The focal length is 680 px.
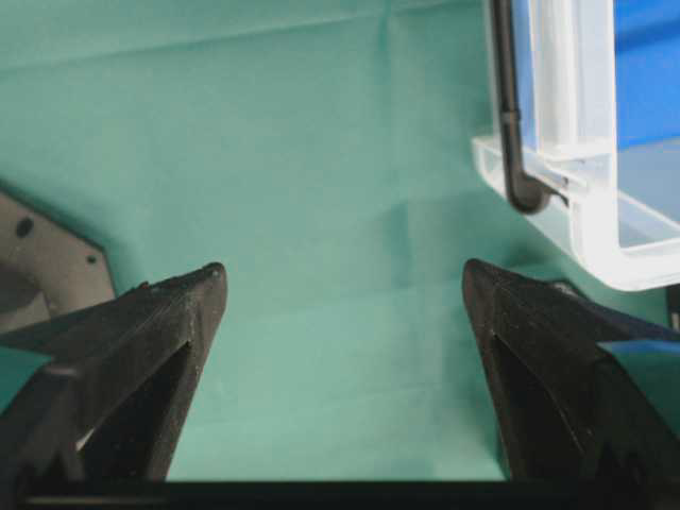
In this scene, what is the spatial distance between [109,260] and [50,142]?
7.7 centimetres

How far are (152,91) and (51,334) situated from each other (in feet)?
0.990

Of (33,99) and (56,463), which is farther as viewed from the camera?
(33,99)

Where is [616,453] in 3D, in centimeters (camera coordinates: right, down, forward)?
(3.8, 2.7, 9.0)

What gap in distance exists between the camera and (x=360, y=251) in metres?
0.431

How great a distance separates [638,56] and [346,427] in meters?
0.303

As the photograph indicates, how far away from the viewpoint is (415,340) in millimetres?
456

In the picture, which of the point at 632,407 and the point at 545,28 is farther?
the point at 545,28

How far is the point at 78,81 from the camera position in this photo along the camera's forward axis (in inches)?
14.96

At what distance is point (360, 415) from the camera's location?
0.470 meters

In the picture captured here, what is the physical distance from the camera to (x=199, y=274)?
15.0cm

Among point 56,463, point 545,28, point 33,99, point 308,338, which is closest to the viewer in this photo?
point 56,463

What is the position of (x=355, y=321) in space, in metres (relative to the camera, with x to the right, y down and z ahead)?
(0.017, 0.047, 0.447)

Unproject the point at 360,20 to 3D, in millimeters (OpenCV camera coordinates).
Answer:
(17, -131, 386)

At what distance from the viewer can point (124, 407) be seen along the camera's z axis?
0.131 m

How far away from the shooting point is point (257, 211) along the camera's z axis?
41.5 centimetres

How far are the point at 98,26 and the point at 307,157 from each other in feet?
0.452

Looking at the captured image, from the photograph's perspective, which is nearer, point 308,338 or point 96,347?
point 96,347

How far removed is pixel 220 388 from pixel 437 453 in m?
0.164

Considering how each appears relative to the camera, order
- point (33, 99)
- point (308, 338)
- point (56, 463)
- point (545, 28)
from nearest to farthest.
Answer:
point (56, 463) < point (545, 28) < point (33, 99) < point (308, 338)

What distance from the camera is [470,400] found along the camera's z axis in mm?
476

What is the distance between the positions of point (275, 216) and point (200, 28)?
0.117 meters

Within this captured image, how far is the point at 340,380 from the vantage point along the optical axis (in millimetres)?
460
